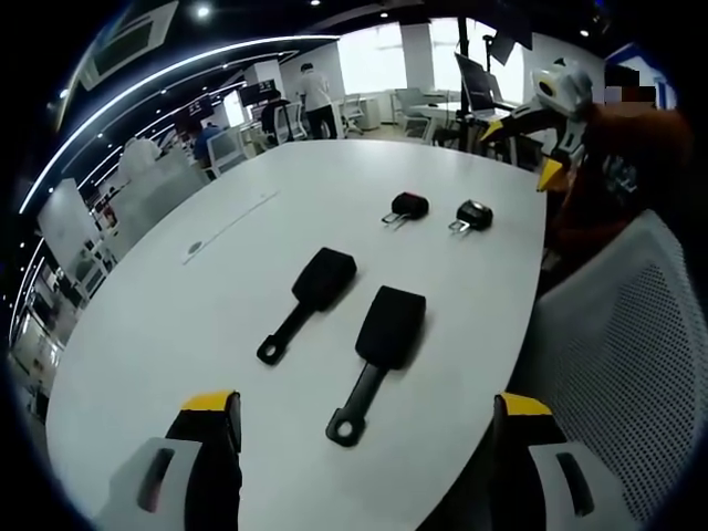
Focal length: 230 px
**Question:** i need the depth for the point at (438,118)
A. 36.3 inches
B. 129.8 inches
C. 245.7 inches
D. 68.6 inches
**Answer:** D.

**Question:** i need the depth for the point at (353,357)
A. 1.9 inches
B. 8.8 inches
C. 4.1 inches
**Answer:** B.

**Question:** i need the depth for the point at (378,111)
A. 286.2 inches
B. 150.7 inches
**Answer:** B.

